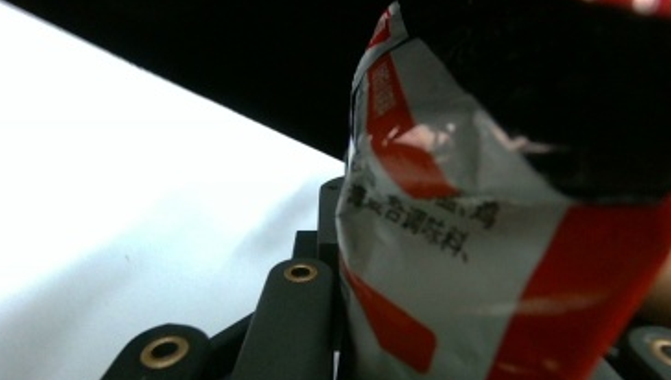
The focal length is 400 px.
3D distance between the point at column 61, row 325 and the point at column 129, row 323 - 2.6 cm
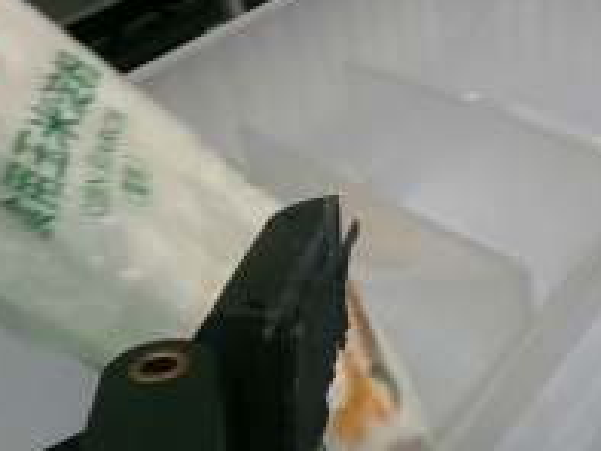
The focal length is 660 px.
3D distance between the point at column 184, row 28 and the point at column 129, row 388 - 206.0 cm
